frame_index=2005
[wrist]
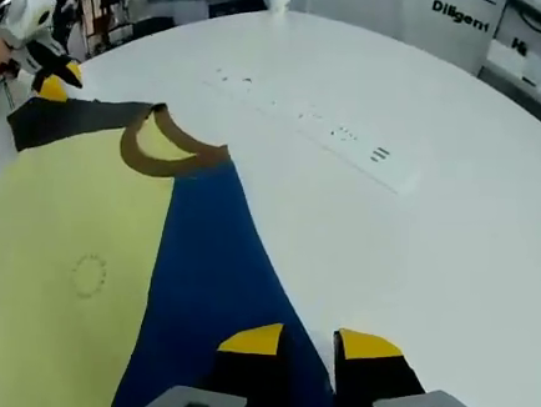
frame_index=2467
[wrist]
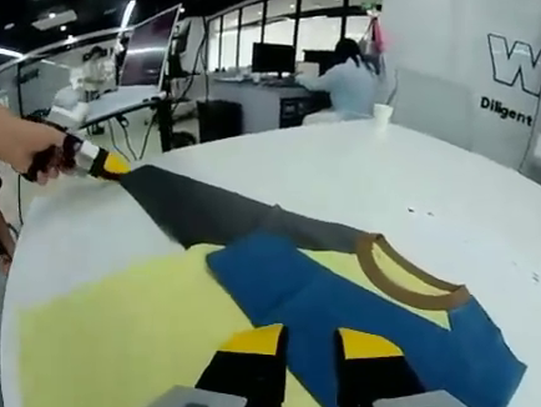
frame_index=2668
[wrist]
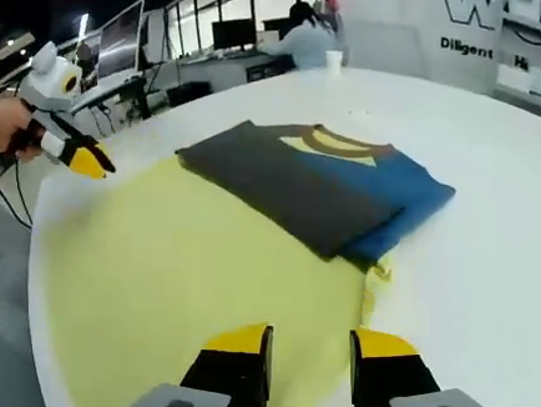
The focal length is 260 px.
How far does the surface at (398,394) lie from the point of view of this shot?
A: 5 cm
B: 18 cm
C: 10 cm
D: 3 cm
A
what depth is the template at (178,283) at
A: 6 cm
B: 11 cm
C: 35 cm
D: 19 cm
D
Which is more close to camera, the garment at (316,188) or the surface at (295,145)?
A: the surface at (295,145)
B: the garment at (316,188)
B
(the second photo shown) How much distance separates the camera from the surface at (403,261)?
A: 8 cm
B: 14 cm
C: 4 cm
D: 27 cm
D
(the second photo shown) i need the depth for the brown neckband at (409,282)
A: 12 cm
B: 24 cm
B
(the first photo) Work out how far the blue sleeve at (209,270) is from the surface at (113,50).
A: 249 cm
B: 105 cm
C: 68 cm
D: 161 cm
C
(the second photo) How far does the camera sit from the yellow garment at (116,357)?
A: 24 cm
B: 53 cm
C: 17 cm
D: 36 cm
C
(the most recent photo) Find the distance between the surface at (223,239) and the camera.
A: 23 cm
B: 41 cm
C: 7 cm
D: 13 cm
A
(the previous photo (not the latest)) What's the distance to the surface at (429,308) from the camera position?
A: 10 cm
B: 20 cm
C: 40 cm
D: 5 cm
B
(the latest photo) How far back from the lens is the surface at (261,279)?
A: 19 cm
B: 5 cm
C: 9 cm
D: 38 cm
A
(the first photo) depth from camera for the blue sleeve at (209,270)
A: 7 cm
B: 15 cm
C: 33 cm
B
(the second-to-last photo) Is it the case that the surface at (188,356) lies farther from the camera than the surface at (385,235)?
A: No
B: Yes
A
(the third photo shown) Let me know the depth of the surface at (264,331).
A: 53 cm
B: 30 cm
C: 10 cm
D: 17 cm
C
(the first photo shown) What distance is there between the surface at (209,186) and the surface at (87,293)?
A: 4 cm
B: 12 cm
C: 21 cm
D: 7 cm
B
